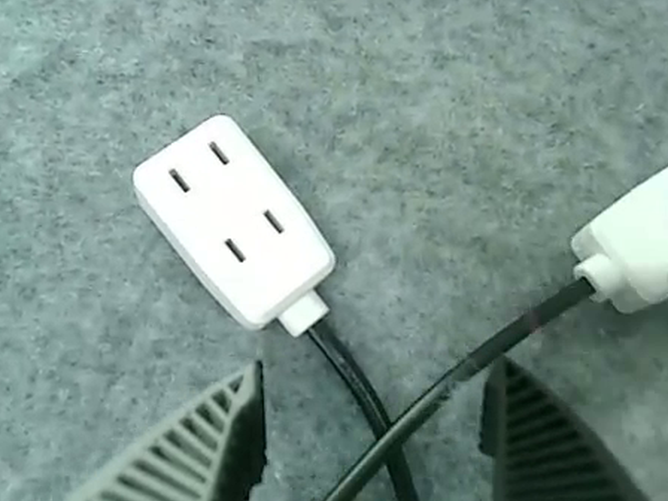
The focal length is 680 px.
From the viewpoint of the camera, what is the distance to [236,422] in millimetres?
102

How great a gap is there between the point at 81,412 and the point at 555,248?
11.2 centimetres

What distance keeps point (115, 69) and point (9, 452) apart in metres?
0.09

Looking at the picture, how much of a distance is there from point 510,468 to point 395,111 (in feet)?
0.32

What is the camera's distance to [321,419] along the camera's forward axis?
0.14 metres

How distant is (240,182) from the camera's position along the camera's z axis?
139mm

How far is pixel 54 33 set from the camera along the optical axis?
15.6 cm

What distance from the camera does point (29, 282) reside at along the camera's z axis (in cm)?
14.1

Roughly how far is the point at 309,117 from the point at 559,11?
0.248 feet

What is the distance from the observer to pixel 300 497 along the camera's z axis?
0.14 m

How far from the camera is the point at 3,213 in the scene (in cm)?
14.4

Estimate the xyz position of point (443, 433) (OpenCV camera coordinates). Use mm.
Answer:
(24, 40, 147)

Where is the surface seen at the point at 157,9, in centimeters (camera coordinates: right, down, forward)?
(-4.2, -5.7, 16.2)

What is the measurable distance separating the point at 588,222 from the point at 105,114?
117mm

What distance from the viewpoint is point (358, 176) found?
0.16m

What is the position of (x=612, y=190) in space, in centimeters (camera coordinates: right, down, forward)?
(6.9, -1.5, 17.1)

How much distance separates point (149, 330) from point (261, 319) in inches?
0.99

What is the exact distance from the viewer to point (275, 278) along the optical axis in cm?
13.7
